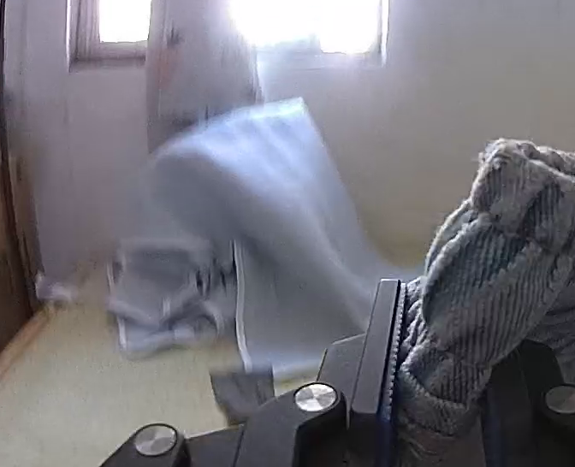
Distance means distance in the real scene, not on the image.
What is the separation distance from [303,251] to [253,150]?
10.34 inches

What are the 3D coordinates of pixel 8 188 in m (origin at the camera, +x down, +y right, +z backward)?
(-0.094, -0.815, -1.373)

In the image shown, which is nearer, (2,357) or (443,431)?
(443,431)

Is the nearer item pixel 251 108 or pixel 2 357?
pixel 2 357

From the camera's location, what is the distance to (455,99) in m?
1.420

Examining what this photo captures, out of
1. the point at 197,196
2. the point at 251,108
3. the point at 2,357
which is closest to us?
the point at 2,357

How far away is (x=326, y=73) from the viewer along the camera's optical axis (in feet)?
4.668

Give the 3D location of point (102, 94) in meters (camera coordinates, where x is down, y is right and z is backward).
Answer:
(-0.375, -0.558, -1.449)

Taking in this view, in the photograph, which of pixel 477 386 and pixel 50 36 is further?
pixel 50 36

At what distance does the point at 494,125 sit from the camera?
143.1cm

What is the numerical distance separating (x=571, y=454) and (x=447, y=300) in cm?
3.4

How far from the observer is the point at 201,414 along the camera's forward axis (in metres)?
0.857

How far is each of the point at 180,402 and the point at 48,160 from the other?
0.967 metres

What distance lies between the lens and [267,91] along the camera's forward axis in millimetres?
1445

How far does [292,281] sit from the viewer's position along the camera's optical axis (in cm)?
113.2

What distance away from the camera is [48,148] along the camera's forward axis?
1.505 metres

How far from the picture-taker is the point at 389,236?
1.543 meters

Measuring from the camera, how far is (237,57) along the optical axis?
1.337m

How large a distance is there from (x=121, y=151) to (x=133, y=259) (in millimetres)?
412

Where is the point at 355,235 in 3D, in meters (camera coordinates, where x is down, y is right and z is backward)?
(0.005, 0.164, -1.273)

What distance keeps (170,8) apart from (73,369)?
2.973 ft

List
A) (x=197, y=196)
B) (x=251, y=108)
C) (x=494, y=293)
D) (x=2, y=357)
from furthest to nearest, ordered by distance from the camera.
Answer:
(x=251, y=108) → (x=197, y=196) → (x=2, y=357) → (x=494, y=293)

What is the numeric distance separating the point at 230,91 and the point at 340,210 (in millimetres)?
431
